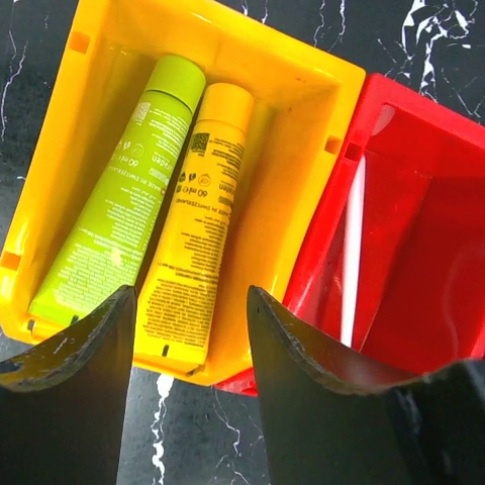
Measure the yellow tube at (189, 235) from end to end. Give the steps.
Actual span ~ 15.8 cm
Endpoints: (165, 367), (217, 84)
Span in pixels = sqrt((217 - 165)**2 + (367 - 84)**2) = 288 px
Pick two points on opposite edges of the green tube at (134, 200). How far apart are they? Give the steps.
Actual span ~ 3.3 cm
Endpoints: (98, 181), (157, 212)
Span in pixels = sqrt((157 - 98)**2 + (212 - 181)**2) = 67 px
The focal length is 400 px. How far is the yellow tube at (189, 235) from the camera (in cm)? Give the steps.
Distance = focal length * actual span / span in pixels = 400 * 15.8 / 288 = 21.9 cm
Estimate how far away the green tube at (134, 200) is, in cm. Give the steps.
Distance = focal length * actual span / span in pixels = 400 * 3.3 / 67 = 19.7 cm
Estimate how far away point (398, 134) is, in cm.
20.6
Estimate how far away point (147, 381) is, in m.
0.262
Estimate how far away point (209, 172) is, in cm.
20.4
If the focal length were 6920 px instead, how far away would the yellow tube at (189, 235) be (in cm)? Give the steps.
Distance = focal length * actual span / span in pixels = 6920 * 15.8 / 288 = 379.6 cm
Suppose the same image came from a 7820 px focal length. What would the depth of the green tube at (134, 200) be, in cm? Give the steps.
Distance = focal length * actual span / span in pixels = 7820 * 3.3 / 67 = 385.2 cm
